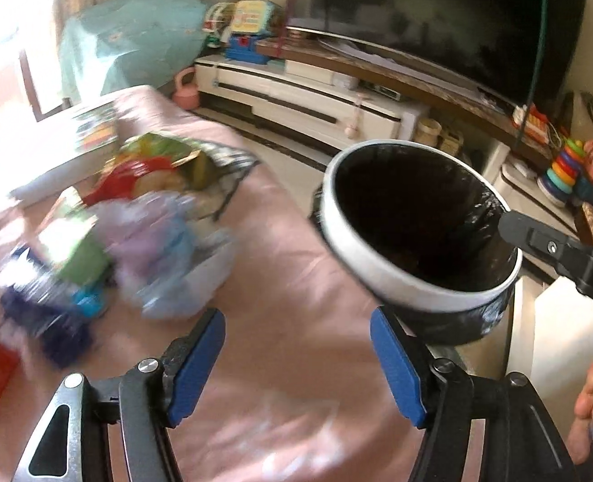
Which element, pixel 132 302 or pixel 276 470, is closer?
pixel 276 470

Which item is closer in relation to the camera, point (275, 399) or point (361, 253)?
point (275, 399)

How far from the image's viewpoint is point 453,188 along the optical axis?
290mm

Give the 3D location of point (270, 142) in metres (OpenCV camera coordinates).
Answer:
(-0.118, -0.454, 1.235)

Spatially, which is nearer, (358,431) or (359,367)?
(358,431)

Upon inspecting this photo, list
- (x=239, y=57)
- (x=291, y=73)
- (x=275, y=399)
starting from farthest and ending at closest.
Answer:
(x=239, y=57) > (x=291, y=73) > (x=275, y=399)

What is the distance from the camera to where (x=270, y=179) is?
10.34 inches

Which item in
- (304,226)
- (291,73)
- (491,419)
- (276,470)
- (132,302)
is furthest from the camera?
(291,73)

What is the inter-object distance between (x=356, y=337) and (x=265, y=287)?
0.223 feet

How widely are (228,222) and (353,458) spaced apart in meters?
0.19

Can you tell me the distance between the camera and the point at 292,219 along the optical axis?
22.2 cm

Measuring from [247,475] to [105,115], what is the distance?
442 mm

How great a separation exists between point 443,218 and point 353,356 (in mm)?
232

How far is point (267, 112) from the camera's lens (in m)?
1.20

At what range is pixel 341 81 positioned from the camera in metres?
0.97

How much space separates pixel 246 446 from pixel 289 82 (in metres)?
1.20

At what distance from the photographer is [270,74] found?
106.5 centimetres

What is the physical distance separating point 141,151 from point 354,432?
27.2cm

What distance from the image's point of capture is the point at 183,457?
4.32 inches

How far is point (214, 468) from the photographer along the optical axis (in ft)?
0.36

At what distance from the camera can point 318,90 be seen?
3.228ft

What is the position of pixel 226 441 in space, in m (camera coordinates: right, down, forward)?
(-0.038, 0.110, 0.121)

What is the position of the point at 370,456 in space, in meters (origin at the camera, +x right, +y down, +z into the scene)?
(0.041, 0.118, 0.115)
